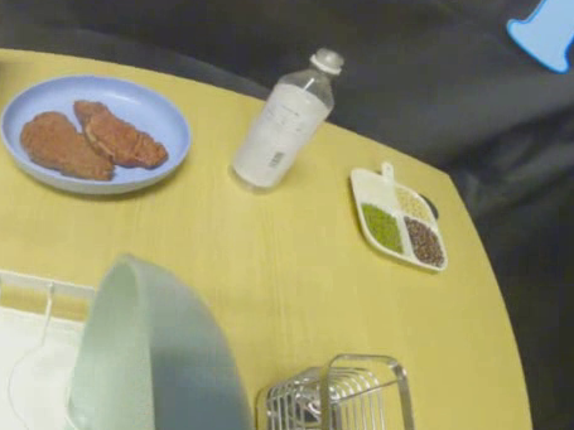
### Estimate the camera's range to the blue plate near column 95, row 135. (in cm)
39.0 cm

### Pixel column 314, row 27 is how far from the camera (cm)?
65.3 cm

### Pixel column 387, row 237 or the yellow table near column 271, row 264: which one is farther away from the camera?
pixel column 387, row 237

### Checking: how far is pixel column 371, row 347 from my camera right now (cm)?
40.0 cm

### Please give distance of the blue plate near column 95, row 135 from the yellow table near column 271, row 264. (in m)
0.237 m

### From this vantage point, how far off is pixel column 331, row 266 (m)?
0.447 m

